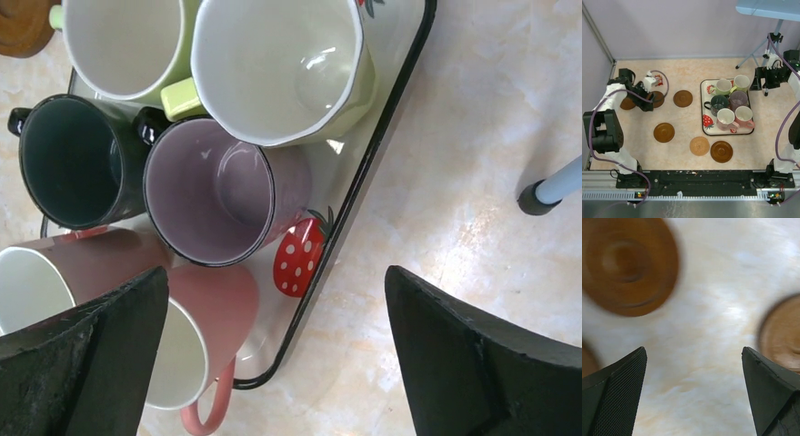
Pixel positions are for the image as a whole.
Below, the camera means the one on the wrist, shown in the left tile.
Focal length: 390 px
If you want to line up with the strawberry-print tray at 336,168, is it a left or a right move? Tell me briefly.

It's right for the strawberry-print tray at 336,168.

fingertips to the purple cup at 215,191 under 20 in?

Yes

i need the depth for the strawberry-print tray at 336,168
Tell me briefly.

About 11.3 in from the camera.

